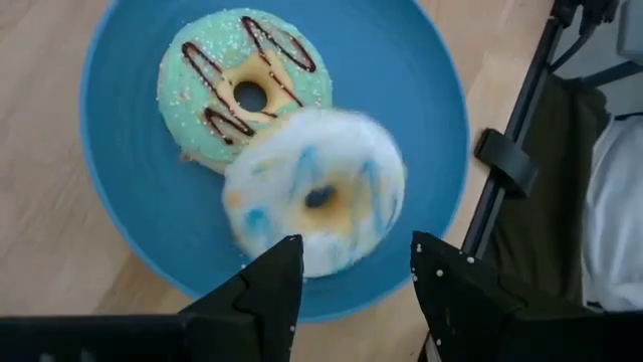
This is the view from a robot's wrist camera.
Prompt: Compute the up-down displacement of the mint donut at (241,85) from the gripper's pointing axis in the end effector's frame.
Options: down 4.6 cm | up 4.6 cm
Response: up 4.6 cm

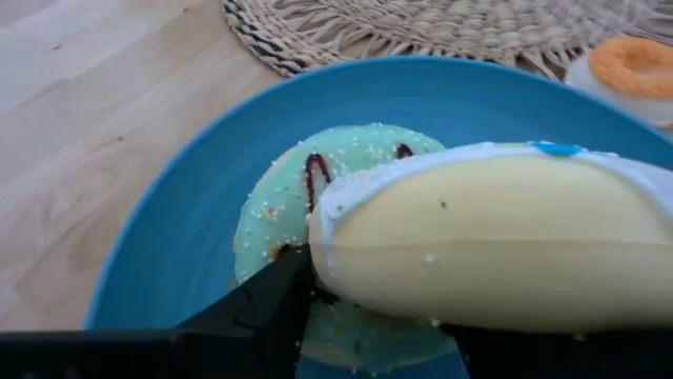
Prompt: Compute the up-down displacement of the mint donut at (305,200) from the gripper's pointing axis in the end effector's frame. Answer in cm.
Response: Up 1.9 cm.

